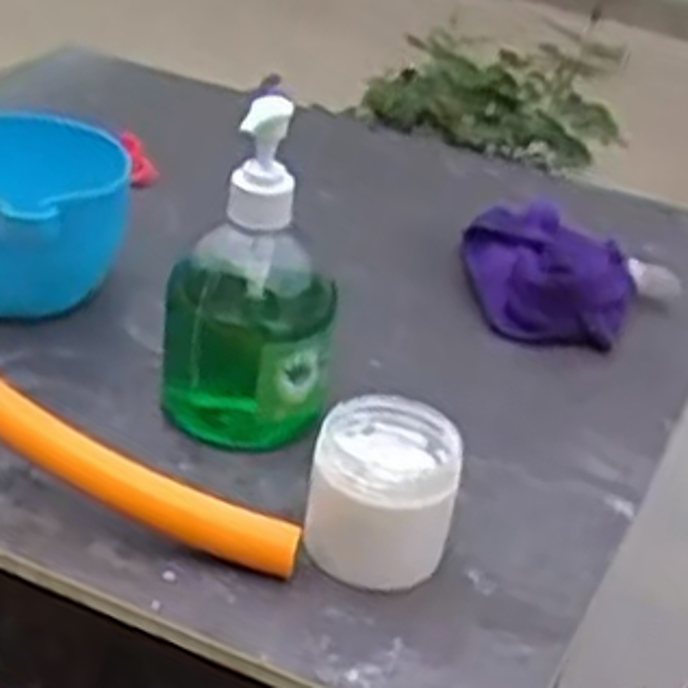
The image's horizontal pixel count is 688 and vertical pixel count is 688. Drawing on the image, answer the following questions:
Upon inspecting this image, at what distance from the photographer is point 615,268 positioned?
889 millimetres

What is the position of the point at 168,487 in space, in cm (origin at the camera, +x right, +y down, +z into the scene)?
(-7.9, 6.5, 61.4)

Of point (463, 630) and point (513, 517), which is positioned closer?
point (463, 630)

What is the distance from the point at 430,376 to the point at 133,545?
0.852ft

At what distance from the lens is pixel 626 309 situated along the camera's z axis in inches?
34.89

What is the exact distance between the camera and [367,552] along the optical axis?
1.999ft

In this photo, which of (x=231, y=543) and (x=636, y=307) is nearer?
(x=231, y=543)

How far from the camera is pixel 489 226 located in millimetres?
932

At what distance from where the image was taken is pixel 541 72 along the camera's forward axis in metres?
1.750

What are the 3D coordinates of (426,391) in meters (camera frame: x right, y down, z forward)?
(0.048, 0.028, 0.812)

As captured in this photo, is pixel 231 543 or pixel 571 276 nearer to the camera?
pixel 231 543

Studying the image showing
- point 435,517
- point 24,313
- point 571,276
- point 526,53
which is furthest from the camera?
point 526,53

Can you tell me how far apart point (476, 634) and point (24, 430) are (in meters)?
0.225

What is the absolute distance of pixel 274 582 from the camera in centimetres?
61.2

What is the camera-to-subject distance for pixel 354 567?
2.013 feet

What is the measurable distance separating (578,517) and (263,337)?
182 mm

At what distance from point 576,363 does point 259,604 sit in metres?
0.312

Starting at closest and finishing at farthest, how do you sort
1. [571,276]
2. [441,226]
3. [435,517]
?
[435,517], [571,276], [441,226]

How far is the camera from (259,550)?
60.6 cm

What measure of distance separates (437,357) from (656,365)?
0.149 metres

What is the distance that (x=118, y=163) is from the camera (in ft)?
2.668

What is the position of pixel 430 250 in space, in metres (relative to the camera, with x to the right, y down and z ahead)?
(0.065, -0.070, 1.063)

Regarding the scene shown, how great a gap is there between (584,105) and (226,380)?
1.090 m
